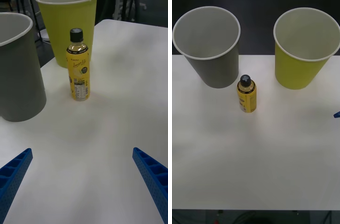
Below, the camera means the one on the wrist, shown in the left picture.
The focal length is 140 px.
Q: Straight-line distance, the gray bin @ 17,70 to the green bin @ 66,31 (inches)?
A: 9.9 inches
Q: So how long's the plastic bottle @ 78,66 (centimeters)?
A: 20.5 centimeters
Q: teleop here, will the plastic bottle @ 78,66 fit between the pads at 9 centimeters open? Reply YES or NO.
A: YES
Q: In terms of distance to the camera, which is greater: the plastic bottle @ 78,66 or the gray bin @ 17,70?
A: the plastic bottle
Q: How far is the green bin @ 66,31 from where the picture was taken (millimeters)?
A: 448 millimeters
